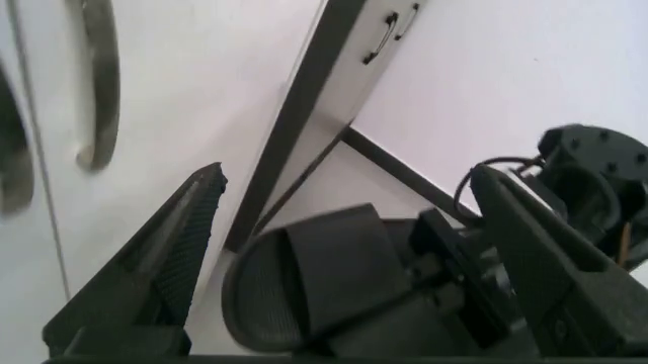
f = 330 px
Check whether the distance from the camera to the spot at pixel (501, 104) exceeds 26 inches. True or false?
true
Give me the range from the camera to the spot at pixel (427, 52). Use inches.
Seen from the camera, the spot at pixel (427, 52) lies at a depth of 38.5 inches.
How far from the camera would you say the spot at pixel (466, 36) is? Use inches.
Along the camera's viewing axis, the spot at pixel (466, 36) is 37.7 inches out.
